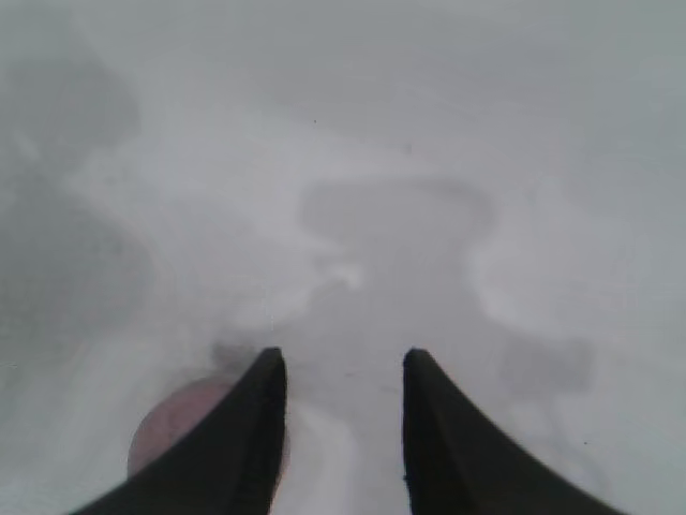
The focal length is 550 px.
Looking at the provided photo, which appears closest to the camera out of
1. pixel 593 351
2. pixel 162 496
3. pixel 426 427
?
pixel 162 496

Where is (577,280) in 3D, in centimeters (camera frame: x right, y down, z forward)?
(9.6, 1.5, 23.1)

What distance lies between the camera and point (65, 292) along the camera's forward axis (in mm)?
255

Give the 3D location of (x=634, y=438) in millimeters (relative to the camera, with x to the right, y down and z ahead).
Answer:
(117, 78, 225)

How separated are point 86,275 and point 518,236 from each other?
194 mm

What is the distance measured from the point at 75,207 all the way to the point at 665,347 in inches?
10.36

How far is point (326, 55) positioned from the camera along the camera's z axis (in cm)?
24.7

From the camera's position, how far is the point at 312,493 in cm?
23.8

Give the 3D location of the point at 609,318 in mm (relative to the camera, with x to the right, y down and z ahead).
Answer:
(108, 30, 229)

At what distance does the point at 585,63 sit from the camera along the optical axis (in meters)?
0.23

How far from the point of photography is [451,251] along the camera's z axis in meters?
0.24

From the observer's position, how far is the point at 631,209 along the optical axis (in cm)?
23.0

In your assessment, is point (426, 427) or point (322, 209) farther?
point (322, 209)

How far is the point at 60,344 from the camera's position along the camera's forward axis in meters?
0.25

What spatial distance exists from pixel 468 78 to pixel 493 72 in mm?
11

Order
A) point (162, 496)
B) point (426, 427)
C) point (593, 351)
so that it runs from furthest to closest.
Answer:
1. point (593, 351)
2. point (426, 427)
3. point (162, 496)

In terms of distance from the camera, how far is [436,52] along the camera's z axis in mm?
242

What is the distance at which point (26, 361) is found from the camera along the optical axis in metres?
0.26

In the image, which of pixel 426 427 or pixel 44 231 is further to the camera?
pixel 44 231

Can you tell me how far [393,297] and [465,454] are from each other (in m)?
0.16

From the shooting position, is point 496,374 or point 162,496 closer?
point 162,496

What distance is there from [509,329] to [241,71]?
164 mm

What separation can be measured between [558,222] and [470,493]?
0.600 feet
